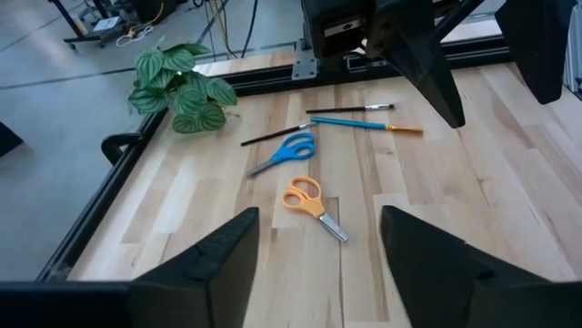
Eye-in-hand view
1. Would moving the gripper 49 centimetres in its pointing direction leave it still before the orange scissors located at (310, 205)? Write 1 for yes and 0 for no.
0
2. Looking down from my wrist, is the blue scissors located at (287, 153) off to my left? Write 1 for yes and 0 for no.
1
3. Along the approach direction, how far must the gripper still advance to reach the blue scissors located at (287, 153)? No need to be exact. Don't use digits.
Thirty-four centimetres.
